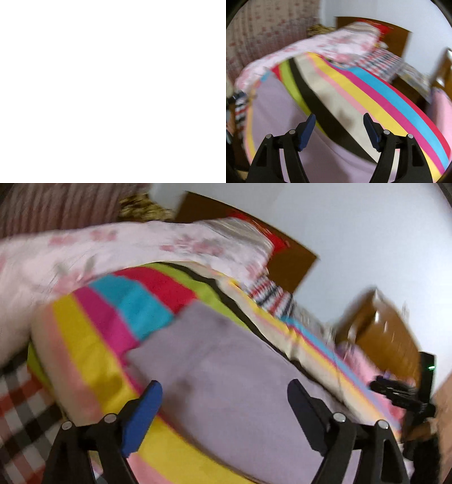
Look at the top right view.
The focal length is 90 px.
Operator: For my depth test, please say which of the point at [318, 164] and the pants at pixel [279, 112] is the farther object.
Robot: The pants at pixel [279, 112]
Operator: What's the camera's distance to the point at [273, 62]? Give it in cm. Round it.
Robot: 54 centimetres
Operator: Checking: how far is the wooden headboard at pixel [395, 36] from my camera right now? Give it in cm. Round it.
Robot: 87 centimetres
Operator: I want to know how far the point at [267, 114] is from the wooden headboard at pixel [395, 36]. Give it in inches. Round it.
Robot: 60 inches
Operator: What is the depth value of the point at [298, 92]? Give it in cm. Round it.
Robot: 26 centimetres
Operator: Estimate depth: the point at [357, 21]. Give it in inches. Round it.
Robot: 43 inches
